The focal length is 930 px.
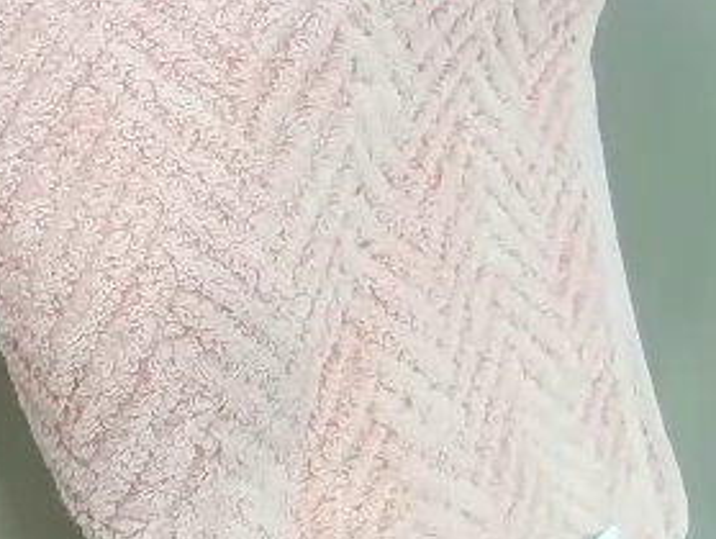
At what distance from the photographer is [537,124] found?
0.232 m

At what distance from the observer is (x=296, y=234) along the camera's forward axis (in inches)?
7.72

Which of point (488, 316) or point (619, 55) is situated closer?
point (488, 316)

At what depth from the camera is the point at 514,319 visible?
0.224 metres

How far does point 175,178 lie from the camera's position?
0.180 metres

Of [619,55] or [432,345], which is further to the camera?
[619,55]

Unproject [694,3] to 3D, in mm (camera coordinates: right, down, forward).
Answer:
(156, -123, 401)

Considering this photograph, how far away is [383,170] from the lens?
0.669ft

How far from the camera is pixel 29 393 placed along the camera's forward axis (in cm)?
17.5

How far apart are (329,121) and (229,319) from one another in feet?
0.162

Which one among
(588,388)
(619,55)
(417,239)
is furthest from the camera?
(619,55)

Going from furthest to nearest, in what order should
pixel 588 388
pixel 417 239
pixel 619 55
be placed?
pixel 619 55, pixel 588 388, pixel 417 239

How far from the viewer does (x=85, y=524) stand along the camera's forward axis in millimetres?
177

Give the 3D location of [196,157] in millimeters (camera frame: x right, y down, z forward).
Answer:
(-32, -22, 183)

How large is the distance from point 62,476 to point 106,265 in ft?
0.142

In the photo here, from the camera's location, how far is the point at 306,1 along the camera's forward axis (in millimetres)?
197

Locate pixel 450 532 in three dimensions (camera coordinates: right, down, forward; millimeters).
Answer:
(23, 64, 221)

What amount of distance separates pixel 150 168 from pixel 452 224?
0.238 feet

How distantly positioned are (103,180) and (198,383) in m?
0.044

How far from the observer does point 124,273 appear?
17.6cm

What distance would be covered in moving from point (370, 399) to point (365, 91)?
69 mm
